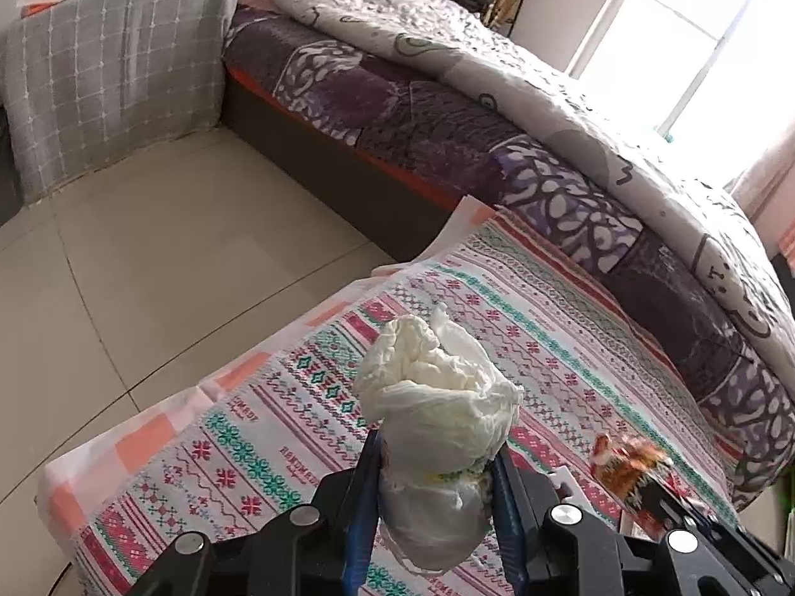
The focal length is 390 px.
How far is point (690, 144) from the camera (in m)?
1.870
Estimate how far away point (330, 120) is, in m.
0.691
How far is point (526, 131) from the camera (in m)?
0.638
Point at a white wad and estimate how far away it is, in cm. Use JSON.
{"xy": [438, 396], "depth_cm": 9.0}
